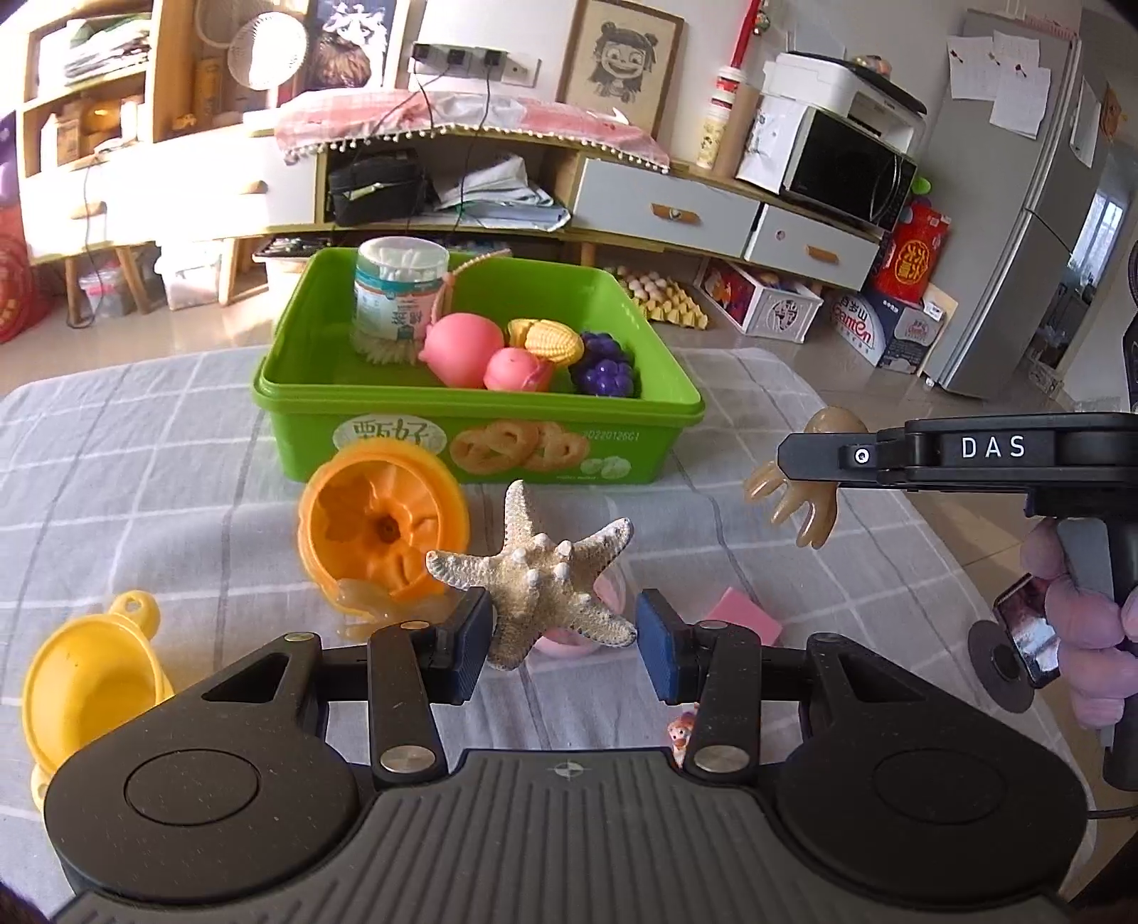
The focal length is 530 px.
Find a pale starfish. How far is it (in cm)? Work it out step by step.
Pixel: (545, 587)
Edges: (453, 587), (621, 554)
Size in the image = √((621 − 453)² + (587 − 554)²) = 171 px
Actual size ≈ 5.6 cm
Depth = focal length × actual size ÷ size in the image = 530 × 5.6 ÷ 171 = 17.4 cm
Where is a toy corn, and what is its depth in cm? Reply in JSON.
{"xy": [546, 342], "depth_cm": 35.2}
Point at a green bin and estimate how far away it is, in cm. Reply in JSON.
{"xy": [491, 434], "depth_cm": 28.2}
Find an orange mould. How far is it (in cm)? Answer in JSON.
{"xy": [381, 530], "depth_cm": 25.1}
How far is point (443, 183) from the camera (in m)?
1.02
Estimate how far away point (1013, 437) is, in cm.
10.6
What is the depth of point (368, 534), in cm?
24.7
